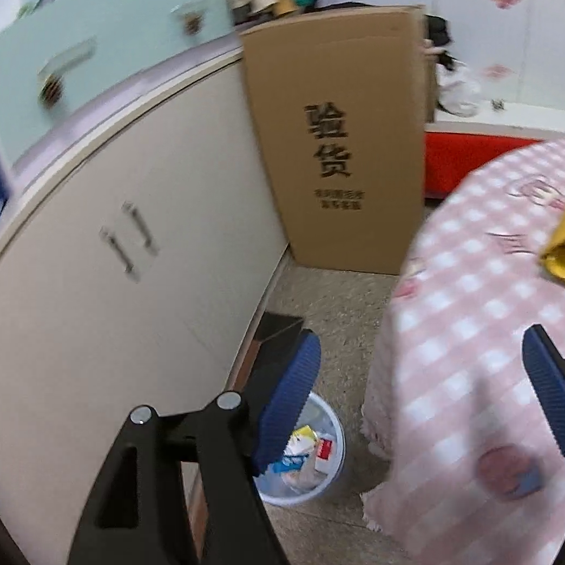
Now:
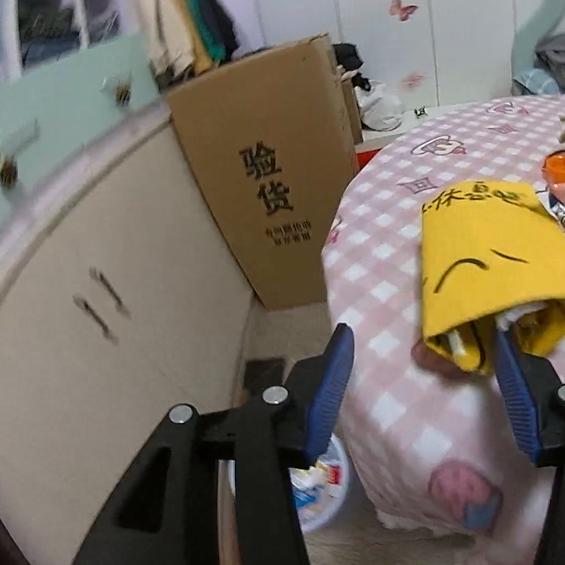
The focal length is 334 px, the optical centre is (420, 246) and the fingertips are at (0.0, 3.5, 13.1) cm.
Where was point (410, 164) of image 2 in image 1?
[504, 208]
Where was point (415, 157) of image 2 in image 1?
[510, 199]
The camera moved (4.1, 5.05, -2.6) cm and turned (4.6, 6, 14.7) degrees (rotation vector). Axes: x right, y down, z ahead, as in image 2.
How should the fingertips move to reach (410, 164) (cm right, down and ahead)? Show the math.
Same point in image 1: (504, 208)
Lens distortion: small
With the camera's turn undone = (504, 208) rotated by (-4.6, -6, -14.7) degrees = (459, 220)
Parallax in y = 220 - 164 = 56 px
Pixels from centre = 220 - 246 = -26 px
Depth = (focal length * move down - pixels from centre * move ahead) / parallax = (334 * 5.05 - (-26) * (-2.6)) / 56 = (1686.7 - 67.6) / 56 = 1619.1 / 56 = 28.9 cm
Right of the camera = (x - centre x) * depth / focal length = (410 - 420) * 28.9 / 334 = -0.9 cm
Down from the camera = (y - centre y) * depth / focal length = (164 - 246) * 28.9 / 334 = -7.1 cm
From the fingertips = (right, down, depth) - fingertips = (-0.9, -7.1, 28.9) - (0.0, 3.5, 13.1) = (-0.9, -10.6, 15.8) cm
Between the fingers? no
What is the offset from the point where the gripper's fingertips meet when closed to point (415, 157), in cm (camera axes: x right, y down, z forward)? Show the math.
Same point in image 1: (510, 199)
Lens distortion: small
With the camera's turn undone = (510, 199) rotated by (-4.6, -6, -14.7) degrees = (462, 210)
Parallax in y = 210 - 157 = 53 px
Pixels from centre = 210 - 246 = -36 px
Depth = (focal length * move down - pixels from centre * move ahead) / parallax = (334 * 5.05 - (-36) * (-2.6)) / 53 = (1686.7 - 93.6) / 53 = 1593.1 / 53 = 30.1 cm
Right of the camera: about -0.4 cm
Down from the camera: about -8.2 cm
From the fingertips = (right, down, depth) - fingertips = (-0.4, -8.2, 30.1) - (0.0, 3.5, 13.1) = (-0.4, -11.7, 17.0) cm
Between the fingers? no
